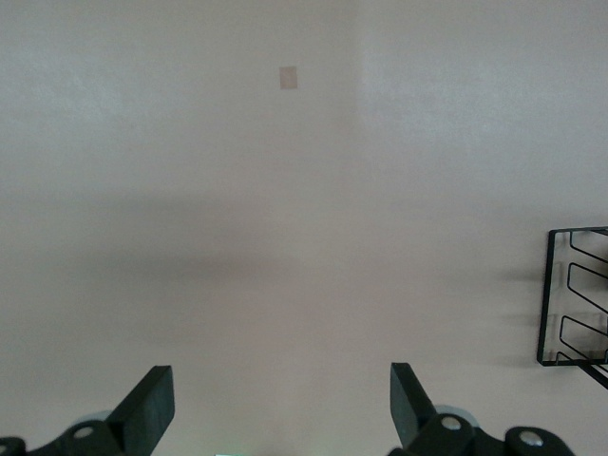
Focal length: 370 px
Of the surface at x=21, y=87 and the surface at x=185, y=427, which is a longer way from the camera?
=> the surface at x=185, y=427
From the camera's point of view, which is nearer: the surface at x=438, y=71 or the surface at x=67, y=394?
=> the surface at x=438, y=71
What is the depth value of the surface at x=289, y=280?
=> approx. 57.7 centimeters
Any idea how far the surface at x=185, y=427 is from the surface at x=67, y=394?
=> approx. 20.9 centimeters
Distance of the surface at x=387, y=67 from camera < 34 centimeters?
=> no
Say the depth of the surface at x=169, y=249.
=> approx. 56.9 centimeters
